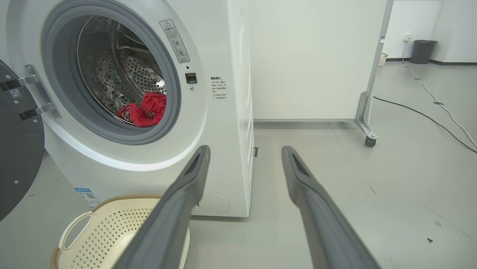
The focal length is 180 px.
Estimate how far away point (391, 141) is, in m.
0.923
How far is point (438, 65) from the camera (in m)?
2.112
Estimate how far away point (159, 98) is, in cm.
52.0
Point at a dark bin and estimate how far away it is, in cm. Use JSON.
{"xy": [422, 51], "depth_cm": 213.9}
